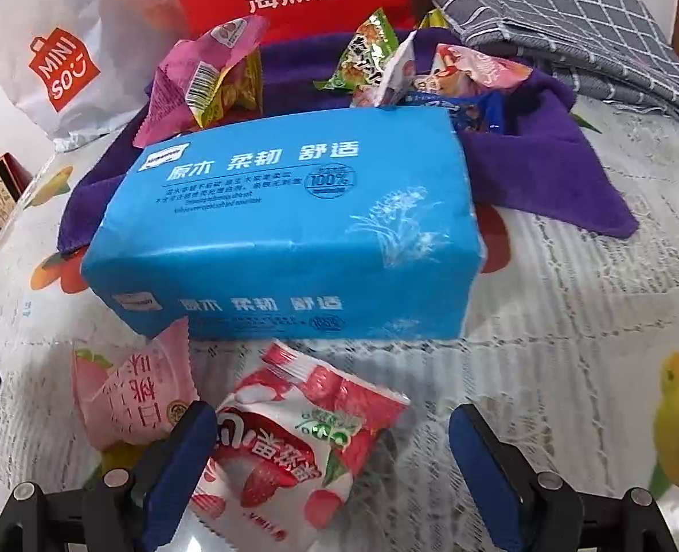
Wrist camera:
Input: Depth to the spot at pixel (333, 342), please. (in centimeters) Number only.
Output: 14.4
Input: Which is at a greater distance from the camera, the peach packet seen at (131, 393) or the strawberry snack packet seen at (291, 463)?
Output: peach packet
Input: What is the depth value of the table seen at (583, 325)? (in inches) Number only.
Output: 5.2
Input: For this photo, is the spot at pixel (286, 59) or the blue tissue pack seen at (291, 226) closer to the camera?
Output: blue tissue pack seen at (291, 226)
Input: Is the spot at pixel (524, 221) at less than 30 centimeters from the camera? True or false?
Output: true
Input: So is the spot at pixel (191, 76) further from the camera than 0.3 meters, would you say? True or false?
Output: false
